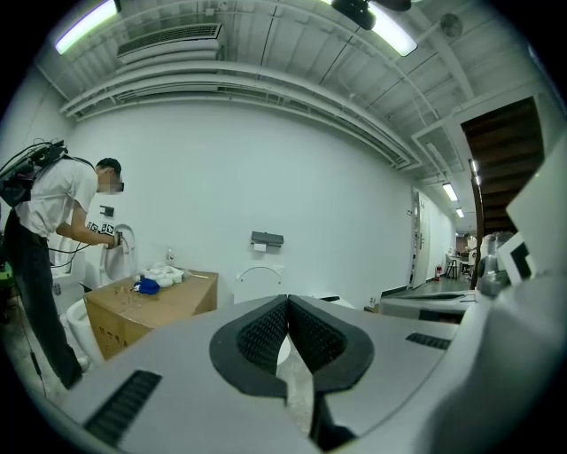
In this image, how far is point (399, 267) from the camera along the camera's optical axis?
71.12 inches

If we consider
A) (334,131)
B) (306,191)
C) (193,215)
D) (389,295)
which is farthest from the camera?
(389,295)

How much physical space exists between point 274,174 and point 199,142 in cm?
83.3

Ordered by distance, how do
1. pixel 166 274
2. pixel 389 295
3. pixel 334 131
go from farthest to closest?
pixel 389 295
pixel 334 131
pixel 166 274

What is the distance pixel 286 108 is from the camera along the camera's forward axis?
124.3 centimetres

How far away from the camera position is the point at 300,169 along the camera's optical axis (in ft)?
4.416

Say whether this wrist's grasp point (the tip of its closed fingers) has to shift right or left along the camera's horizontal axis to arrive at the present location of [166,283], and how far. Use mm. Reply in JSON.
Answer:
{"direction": "left", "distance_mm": 749}

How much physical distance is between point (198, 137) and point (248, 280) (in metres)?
1.436

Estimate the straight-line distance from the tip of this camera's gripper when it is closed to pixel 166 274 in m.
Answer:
1.058

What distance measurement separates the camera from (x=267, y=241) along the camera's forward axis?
1.154m

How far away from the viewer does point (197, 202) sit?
3.506 ft

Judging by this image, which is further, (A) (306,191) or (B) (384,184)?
(B) (384,184)

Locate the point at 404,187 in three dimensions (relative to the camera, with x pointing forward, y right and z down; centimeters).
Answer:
(195.9, 225.8, -76.0)

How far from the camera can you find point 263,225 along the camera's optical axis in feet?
4.014

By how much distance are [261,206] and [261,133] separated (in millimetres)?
807

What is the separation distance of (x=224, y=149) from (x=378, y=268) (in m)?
2.410

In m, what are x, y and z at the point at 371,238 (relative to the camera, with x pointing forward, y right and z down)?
(1.609, 1.174, 0.136)

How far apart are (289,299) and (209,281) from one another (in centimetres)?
104.9

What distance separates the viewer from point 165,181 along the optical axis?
0.983m

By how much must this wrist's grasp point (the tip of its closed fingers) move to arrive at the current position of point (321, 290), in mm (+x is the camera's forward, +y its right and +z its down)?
(1250, 397, 630)

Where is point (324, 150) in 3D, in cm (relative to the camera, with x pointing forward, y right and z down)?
(145.1, 49.1, -94.0)

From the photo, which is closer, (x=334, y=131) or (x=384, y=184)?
(x=334, y=131)

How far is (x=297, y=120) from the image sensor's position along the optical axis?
1373mm

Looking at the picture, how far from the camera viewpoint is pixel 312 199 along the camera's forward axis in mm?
1369

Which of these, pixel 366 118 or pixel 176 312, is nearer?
pixel 176 312

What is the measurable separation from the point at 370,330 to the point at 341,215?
155.7cm

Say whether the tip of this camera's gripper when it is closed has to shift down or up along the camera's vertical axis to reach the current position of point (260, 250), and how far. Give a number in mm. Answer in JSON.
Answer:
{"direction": "down", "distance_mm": 144}
